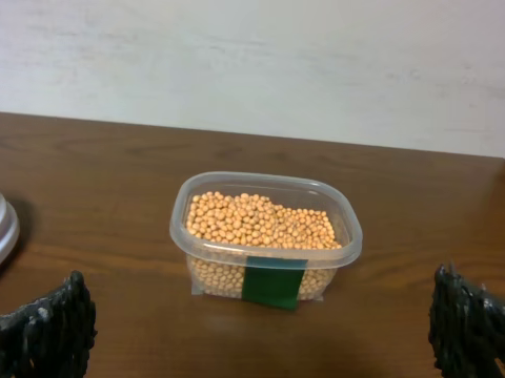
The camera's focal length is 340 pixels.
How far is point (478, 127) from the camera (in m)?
0.640
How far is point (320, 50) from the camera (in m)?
0.554
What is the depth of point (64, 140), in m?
0.522
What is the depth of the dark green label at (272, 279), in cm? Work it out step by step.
Real size ~ 4.4 cm
Endpoints: (245, 274), (299, 285)
Apparent size = sqrt((299 - 245)**2 + (285 - 274)**2) = 55 px
Distance = focal length * real size / apparent size = 340 * 4.4 / 55 = 27.2 cm
